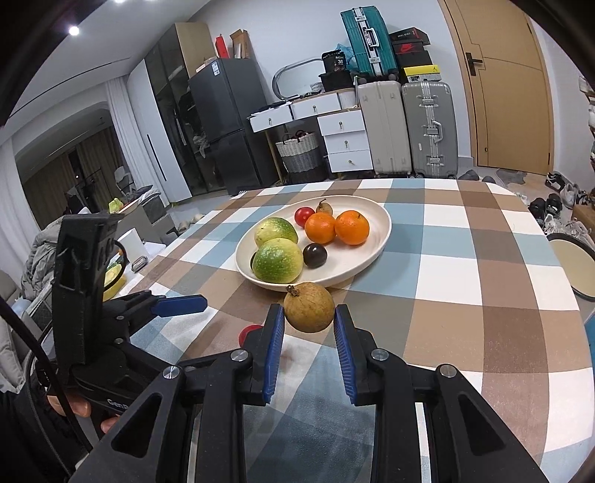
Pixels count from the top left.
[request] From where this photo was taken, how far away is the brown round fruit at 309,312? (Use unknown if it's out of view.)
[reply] 11.2 centimetres
